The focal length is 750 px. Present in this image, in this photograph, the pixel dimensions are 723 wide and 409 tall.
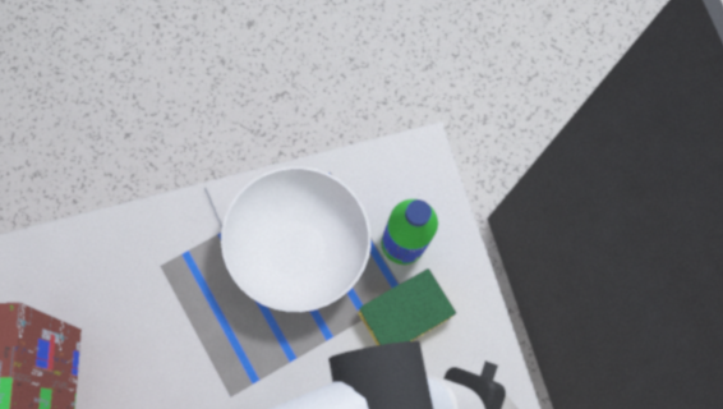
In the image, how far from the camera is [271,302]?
3.111 feet

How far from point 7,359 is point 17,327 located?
3.4 centimetres

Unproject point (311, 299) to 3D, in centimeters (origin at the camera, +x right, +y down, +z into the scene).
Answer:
(-6.6, 12.4, 97.0)

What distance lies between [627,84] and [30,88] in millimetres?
1487

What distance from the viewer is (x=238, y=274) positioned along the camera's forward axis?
0.954 meters

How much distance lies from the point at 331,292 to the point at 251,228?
141 millimetres

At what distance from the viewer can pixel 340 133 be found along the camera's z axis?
6.299 feet

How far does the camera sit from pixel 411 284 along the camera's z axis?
0.979 m

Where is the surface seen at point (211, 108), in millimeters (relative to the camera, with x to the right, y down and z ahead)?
(-388, -250, 1918)

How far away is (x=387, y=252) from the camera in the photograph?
39.36 inches

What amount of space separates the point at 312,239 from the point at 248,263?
0.095 metres

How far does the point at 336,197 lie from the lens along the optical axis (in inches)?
39.43

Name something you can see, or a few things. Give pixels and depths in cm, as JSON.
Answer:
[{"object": "bowl", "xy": [295, 239], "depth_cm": 101.7}, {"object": "box", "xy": [12, 386], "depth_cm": 73.4}, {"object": "sponge", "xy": [406, 309], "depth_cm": 96.8}, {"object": "bottle", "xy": [409, 231], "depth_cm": 90.4}]

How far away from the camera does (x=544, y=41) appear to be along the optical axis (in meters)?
2.033

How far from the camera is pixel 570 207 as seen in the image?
138.0 cm
